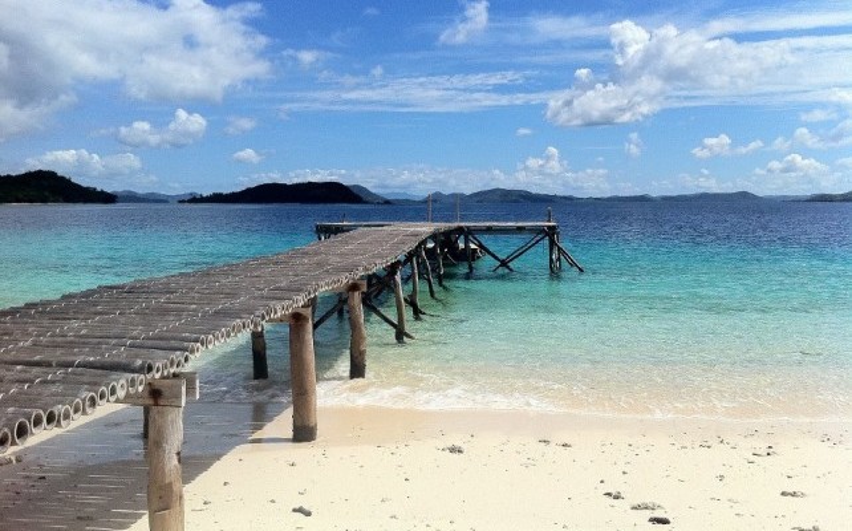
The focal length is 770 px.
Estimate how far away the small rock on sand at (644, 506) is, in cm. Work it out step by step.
Opposite edges: (630, 507), (662, 507)
Real span ≈ 31.1 cm
Apparent span = 662 − 630 = 32 px
Distance = focal length × real span / apparent span = 770 × 31.1 / 32 = 748.3 cm
